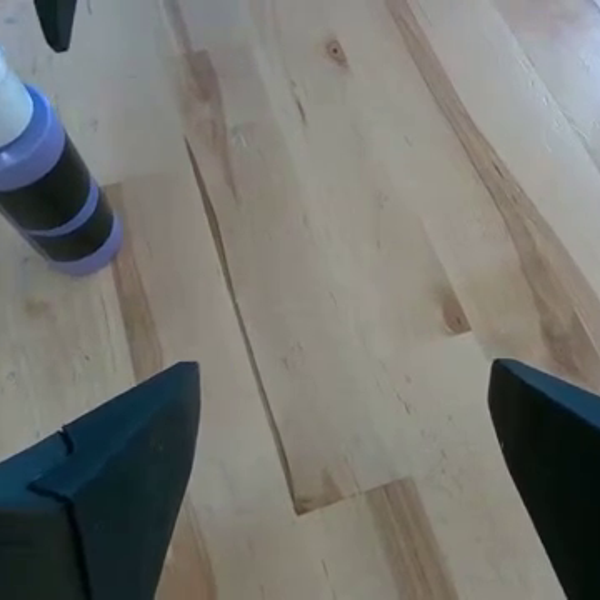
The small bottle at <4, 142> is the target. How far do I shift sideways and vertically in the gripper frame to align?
Shift 9.6 centimetres to the left and 4.3 centimetres up.
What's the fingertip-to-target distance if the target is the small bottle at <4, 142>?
I'd put it at 12.2 centimetres.
